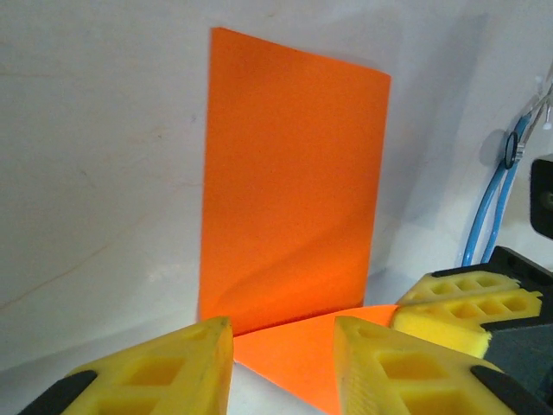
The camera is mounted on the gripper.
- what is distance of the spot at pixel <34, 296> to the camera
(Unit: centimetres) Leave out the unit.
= 7.8
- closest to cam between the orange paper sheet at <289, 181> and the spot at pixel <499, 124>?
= orange paper sheet at <289, 181>
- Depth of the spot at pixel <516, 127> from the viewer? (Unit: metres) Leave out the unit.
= 0.430
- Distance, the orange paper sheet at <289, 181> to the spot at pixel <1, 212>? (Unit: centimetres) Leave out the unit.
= 9.0
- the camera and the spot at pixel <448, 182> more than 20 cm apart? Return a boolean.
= True
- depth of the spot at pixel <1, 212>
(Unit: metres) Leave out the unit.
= 0.069
